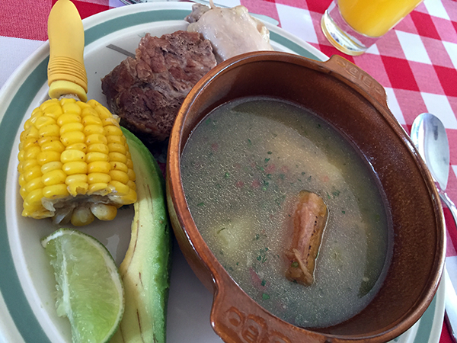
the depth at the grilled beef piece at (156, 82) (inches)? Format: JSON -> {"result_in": 8.4}
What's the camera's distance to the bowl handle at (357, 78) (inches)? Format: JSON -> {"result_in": 8.6}
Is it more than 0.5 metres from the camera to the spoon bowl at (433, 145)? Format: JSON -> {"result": false}
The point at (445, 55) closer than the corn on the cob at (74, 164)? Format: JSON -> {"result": false}
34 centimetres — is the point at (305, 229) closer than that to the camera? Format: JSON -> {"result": true}
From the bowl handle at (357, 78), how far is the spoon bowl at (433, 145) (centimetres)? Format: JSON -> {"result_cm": 11.4}
